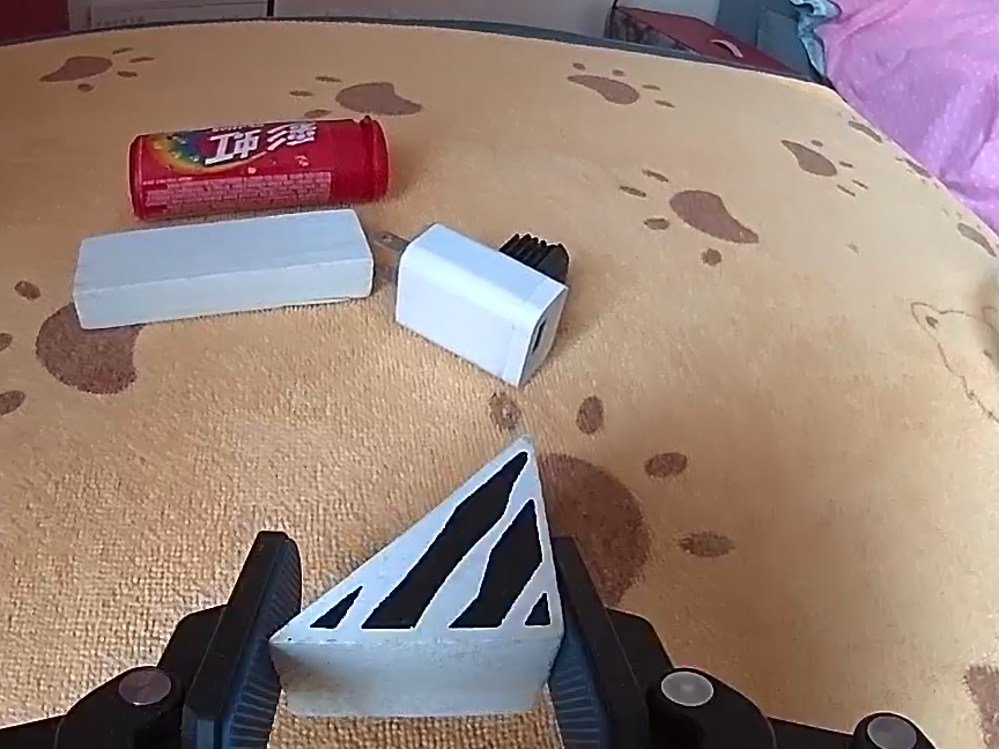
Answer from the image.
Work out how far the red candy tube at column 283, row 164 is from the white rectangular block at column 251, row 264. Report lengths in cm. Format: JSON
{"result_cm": 4.9}
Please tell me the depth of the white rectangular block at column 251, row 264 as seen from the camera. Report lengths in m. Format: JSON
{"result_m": 0.205}
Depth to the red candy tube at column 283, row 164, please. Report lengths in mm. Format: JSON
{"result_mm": 234}
